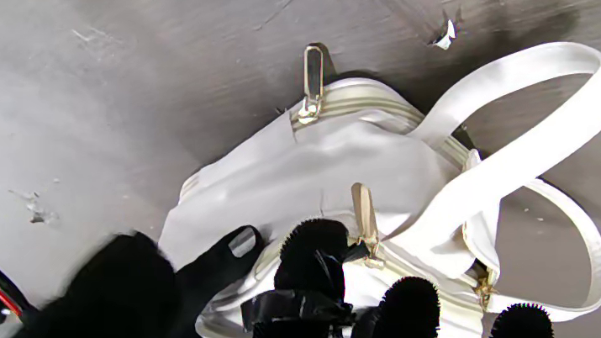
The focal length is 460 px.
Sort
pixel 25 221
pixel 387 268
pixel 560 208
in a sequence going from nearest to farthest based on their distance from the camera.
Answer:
pixel 387 268 < pixel 560 208 < pixel 25 221

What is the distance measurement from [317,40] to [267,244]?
0.357ft

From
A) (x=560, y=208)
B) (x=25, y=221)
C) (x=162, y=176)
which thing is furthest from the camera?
(x=25, y=221)

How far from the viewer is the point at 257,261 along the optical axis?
233 mm

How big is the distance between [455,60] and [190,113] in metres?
0.183

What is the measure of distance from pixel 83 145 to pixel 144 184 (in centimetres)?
6.0

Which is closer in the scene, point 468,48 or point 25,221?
point 468,48

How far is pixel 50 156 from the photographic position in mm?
446

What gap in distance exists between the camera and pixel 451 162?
0.241 metres

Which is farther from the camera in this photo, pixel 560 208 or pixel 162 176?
pixel 162 176

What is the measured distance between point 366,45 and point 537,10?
81mm

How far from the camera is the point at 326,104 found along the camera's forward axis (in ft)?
0.863

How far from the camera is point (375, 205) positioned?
220 millimetres

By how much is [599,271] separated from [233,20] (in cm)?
27.2

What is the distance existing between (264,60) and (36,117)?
232 millimetres

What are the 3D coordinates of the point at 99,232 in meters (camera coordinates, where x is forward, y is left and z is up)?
(0.576, 0.244, -0.079)

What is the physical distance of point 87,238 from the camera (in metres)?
0.605

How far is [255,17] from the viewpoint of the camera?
0.818 feet

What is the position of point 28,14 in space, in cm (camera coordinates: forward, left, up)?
(30.0, 16.3, 9.1)

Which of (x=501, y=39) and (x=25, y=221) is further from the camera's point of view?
(x=25, y=221)

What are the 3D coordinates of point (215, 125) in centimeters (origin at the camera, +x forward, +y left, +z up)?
(33.3, 5.9, 2.9)

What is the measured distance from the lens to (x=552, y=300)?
0.373m

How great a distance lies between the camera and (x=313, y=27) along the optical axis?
0.796 ft
